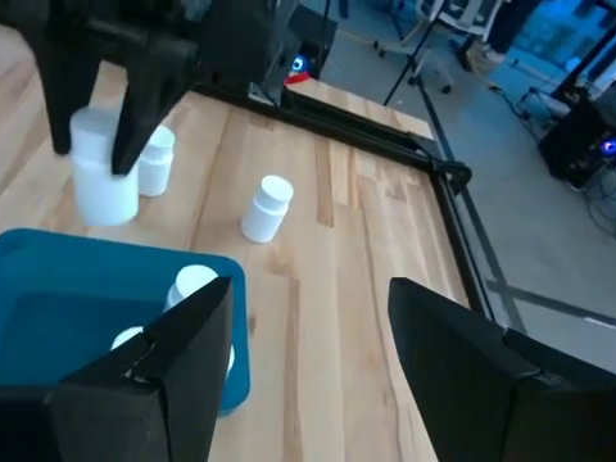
Measured from the camera, the surface at (519, 62) sits behind the surface at (137, 31) by 4.243 m.
From the viewpoint of this photo, the surface at (320, 380) is 0.387 m away.
Of the surface at (606, 356) and the surface at (401, 371), the shallower in depth is the surface at (401, 371).
From the lens, the surface at (14, 46) is about 0.528 m away.
